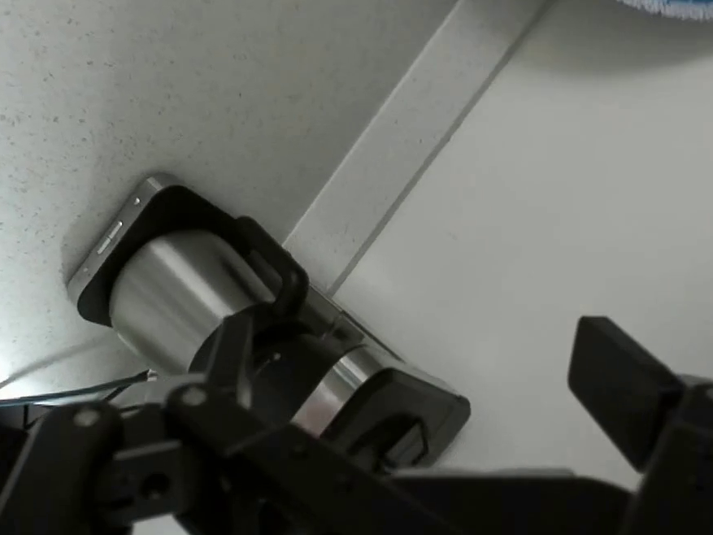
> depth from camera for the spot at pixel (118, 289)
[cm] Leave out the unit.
59.0
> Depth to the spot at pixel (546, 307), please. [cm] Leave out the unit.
66.8
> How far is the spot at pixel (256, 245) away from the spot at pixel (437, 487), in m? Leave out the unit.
0.497
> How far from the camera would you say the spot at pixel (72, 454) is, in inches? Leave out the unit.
3.6
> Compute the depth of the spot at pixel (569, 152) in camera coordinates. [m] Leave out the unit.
0.706
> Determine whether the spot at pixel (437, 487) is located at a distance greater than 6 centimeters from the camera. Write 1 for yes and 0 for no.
1
